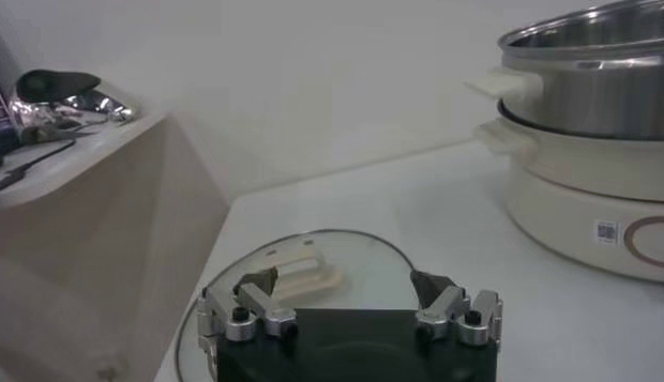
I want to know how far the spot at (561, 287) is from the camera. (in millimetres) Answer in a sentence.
The depth of the spot at (561, 287) is 345 mm.
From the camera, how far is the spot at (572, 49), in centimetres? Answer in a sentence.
The depth of the spot at (572, 49) is 27.4 cm.
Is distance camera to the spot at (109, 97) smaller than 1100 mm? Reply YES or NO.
YES.
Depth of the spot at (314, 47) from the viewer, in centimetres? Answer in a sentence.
Looking through the camera, the spot at (314, 47) is about 62.3 cm away.
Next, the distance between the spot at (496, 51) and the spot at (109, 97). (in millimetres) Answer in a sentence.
A string stretched from the spot at (496, 51) to the spot at (109, 97) would measure 683 mm.
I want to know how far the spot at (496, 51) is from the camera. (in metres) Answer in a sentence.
From the viewpoint of this photo, the spot at (496, 51) is 0.634 m away.
